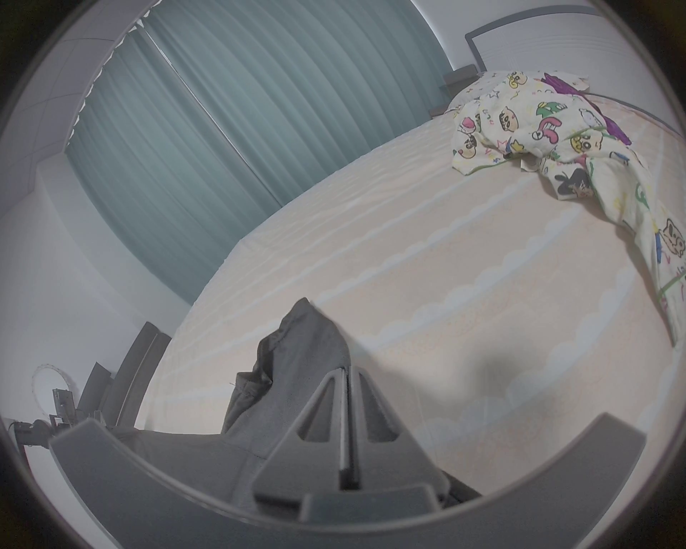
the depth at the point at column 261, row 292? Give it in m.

Seen from the camera, the point at column 261, row 292 lies at a depth of 0.322 m.

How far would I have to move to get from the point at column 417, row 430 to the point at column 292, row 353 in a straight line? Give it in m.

Measured point to point, the point at column 417, row 430 and the point at column 292, row 353 are 0.118 m apart.

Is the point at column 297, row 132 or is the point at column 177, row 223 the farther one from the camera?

As for the point at column 297, row 132 and the point at column 177, row 223, the farther away is the point at column 177, row 223.

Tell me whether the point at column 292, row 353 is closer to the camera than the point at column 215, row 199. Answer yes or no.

Yes

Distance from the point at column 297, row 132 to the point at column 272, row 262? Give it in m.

Measured in 3D, the distance from the point at column 272, row 262 to the point at column 297, row 132 is 1.142 m.

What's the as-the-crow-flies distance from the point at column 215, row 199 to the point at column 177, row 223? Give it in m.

Taking depth into account, the point at column 215, row 199 and the point at column 177, row 223 are 0.489 m apart.

